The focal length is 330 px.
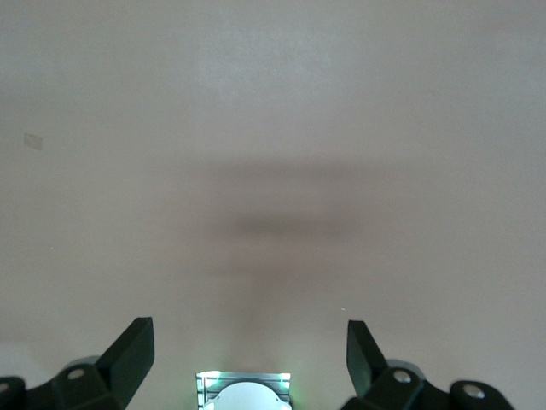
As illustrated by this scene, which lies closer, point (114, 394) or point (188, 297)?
point (114, 394)

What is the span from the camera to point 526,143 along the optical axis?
0.545m

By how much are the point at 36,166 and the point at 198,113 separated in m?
0.297

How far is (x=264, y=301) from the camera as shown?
0.638 m

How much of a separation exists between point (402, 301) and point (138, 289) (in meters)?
0.509

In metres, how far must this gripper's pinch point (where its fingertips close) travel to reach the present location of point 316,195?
0.425

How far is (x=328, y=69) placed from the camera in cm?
51.2

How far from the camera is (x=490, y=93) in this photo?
0.522m

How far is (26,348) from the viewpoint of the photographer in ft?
2.211

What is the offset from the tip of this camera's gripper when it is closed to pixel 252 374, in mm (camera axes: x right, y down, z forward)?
(-38, 295, 529)

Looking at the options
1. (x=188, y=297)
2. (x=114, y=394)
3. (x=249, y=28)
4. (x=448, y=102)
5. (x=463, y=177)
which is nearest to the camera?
(x=114, y=394)

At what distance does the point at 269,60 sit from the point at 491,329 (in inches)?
26.23

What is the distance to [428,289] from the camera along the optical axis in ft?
2.065

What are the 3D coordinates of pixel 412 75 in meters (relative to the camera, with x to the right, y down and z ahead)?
(0.215, -0.205, 0.514)

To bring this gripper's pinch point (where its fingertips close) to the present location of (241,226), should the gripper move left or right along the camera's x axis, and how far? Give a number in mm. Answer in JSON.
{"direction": "left", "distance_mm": 49}

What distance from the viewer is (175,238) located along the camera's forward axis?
598mm

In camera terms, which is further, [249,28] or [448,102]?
[448,102]

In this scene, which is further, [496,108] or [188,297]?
[188,297]

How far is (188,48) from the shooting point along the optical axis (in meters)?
0.502

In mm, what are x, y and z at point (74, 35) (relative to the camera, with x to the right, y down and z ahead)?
(-305, -260, 497)

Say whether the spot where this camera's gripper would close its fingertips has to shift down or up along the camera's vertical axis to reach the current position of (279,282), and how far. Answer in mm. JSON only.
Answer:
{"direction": "down", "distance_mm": 84}

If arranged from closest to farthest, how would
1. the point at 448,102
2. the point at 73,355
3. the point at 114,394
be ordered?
the point at 114,394
the point at 448,102
the point at 73,355

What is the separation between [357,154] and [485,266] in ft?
1.096

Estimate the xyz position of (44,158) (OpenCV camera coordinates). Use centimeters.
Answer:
(-39.1, -8.1, 55.4)

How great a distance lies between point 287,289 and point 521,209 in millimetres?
444

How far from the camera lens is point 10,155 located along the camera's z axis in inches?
21.77

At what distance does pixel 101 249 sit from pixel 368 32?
58.5cm
